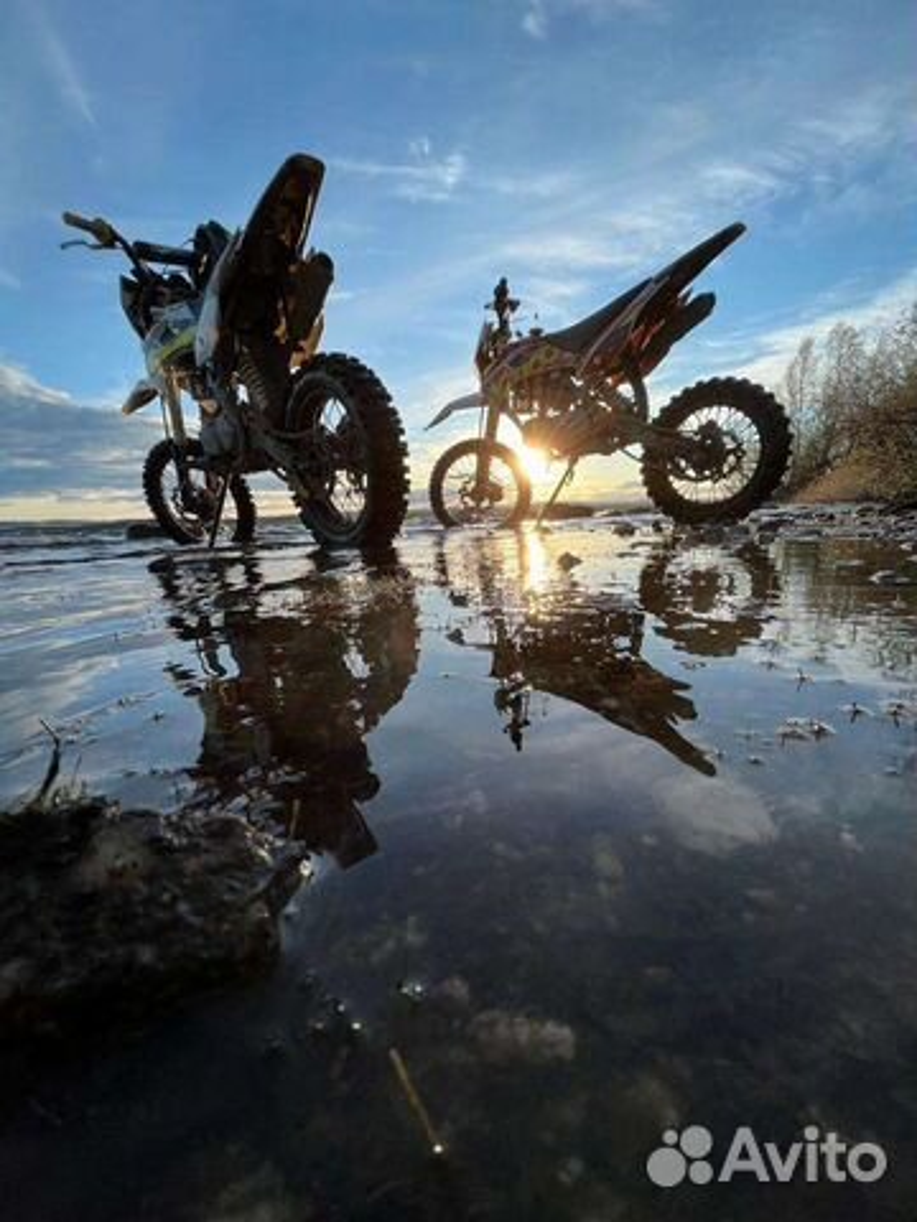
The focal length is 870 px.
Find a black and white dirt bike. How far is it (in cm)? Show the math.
Location: (258, 380)
Opposite edges: (197, 227), (324, 543)
Apparent size = sqrt((324 - 197)^2 + (543 - 227)^2) = 341 px
True size: about 107.2 cm
Depth = focal length * true size / apparent size = 870 * 107.2 / 341 = 273.5 cm
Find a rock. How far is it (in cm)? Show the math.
Location: (523, 1037)
Opposite edges: (472, 1029), (574, 1047)
Apparent size = sqrt((574 - 472)^2 + (1047 - 1029)^2) = 104 px
True size: about 6.3 cm
Depth = focal length * true size / apparent size = 870 * 6.3 / 104 = 52.7 cm
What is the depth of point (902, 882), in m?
0.63
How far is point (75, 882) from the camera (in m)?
0.61
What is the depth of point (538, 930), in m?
0.61
